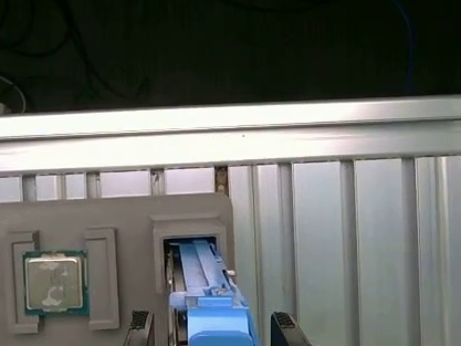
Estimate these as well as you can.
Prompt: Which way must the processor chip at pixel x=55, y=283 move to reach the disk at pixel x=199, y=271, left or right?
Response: right

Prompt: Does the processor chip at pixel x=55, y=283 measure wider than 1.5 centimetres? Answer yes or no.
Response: yes

